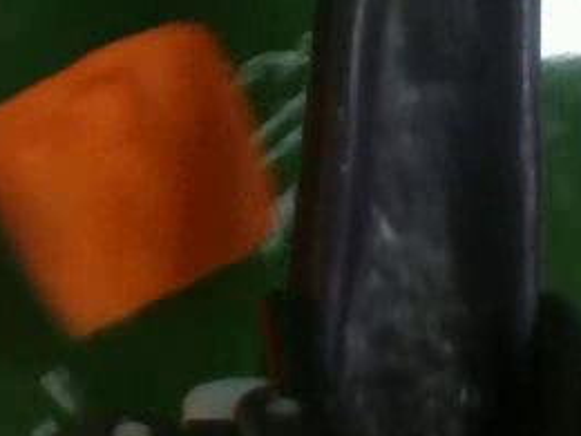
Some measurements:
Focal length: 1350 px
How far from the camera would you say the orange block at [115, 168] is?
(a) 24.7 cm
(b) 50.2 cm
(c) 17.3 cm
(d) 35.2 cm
(a)
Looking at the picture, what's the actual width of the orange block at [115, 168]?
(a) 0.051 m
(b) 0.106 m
(a)
